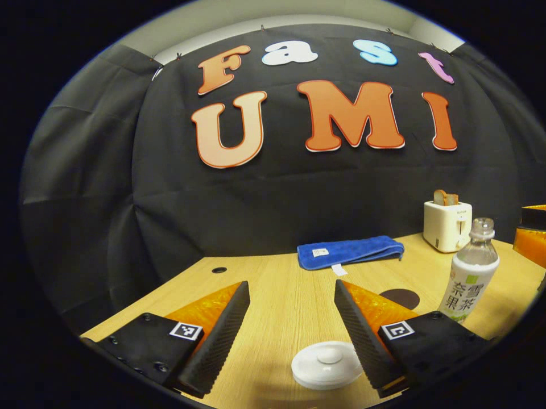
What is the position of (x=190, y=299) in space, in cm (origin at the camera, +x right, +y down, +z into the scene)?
(-23.5, 29.2, 40.2)

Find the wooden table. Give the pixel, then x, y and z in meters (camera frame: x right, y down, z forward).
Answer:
[278, 307], at (0.007, 0.269, 0.359)

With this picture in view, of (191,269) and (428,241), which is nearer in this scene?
(428,241)

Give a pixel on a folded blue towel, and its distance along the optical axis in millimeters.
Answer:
[349,251], 551 millimeters

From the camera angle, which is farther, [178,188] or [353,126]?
[178,188]

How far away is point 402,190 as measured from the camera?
531 millimetres

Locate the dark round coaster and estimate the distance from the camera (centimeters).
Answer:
[400, 297], 27.0 centimeters

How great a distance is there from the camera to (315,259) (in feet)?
1.886

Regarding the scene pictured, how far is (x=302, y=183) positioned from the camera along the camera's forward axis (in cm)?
62.4

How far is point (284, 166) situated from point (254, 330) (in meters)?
0.565

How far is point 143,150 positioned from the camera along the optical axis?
0.633 m

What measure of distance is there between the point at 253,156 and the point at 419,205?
671 mm

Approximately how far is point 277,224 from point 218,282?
320 millimetres

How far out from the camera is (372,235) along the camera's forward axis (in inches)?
23.68

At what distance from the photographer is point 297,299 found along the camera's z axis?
0.383 metres

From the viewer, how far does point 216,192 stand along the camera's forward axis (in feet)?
2.239

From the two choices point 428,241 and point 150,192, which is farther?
point 150,192

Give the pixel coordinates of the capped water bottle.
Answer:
(468,272)

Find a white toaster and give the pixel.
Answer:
(447, 224)

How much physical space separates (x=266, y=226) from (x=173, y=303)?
45.9cm

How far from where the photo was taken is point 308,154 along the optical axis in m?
0.597

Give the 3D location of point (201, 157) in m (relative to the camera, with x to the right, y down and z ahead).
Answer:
(-0.283, -0.210, 0.655)

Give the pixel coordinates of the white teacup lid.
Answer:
[327,363]
